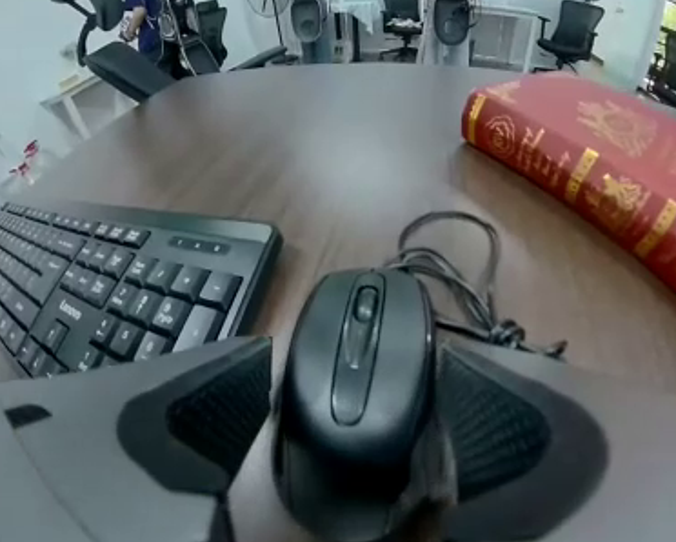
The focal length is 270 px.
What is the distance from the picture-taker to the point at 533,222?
15.4 centimetres

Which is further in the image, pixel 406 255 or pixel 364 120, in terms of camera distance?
pixel 364 120

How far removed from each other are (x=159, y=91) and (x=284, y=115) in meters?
0.439

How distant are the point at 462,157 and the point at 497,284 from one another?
0.399 feet

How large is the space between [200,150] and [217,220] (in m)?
0.161

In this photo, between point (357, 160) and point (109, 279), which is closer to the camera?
point (109, 279)

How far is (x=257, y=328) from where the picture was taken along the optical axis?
0.140 meters

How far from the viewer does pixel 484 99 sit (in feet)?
0.562

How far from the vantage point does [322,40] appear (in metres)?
2.204

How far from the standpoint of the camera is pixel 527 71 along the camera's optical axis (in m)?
1.866

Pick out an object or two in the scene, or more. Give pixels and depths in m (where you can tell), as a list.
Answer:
- mouse cable (462,266)
- keyboard (99,277): 0.137 m
- red book (635,204)

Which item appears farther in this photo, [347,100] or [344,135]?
[347,100]

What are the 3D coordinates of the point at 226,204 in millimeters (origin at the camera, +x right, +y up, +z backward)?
(-87, 49, -200)

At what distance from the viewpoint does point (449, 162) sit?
0.199m

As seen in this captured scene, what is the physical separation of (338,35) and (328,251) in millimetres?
3821

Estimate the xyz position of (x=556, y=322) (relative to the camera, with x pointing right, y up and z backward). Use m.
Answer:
(0.109, -0.031, -0.118)

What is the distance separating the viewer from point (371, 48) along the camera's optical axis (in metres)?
2.753

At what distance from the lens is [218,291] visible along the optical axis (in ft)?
0.418
